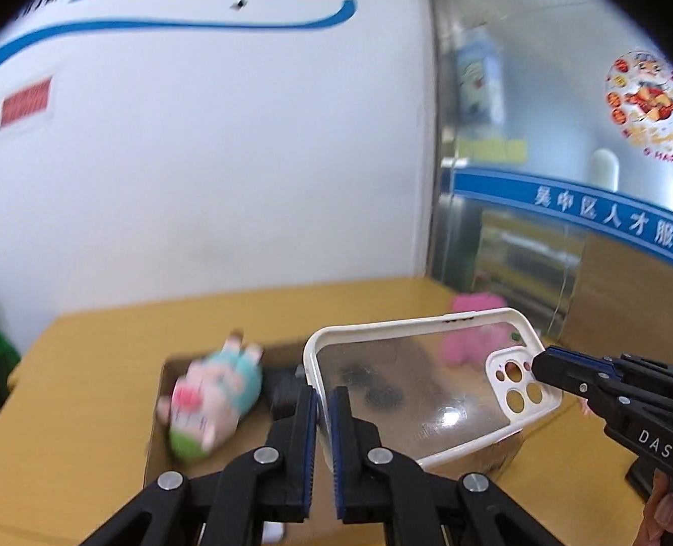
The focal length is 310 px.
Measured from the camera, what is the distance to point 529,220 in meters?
0.781

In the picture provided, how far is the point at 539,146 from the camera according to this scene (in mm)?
698

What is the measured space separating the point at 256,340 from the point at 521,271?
78.4cm

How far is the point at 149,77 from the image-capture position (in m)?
0.645

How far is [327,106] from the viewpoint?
87.1 centimetres

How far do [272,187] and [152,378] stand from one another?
2.051 ft

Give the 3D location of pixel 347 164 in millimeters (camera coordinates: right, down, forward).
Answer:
(36, -351, 951)

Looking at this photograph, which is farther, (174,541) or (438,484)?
(438,484)

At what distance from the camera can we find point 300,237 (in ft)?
3.176

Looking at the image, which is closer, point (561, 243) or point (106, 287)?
point (561, 243)

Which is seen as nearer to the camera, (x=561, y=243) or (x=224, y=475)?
(x=224, y=475)

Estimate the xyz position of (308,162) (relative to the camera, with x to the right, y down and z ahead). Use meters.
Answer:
(-0.084, -0.343, 0.905)

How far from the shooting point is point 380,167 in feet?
3.263

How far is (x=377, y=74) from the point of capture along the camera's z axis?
88.8cm

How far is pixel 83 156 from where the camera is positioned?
0.634 metres

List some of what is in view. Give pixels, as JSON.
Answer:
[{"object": "cardboard box", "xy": [243, 444]}, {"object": "clear phone case", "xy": [422, 392]}]

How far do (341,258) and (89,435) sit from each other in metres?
0.879

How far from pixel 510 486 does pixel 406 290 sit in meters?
0.750
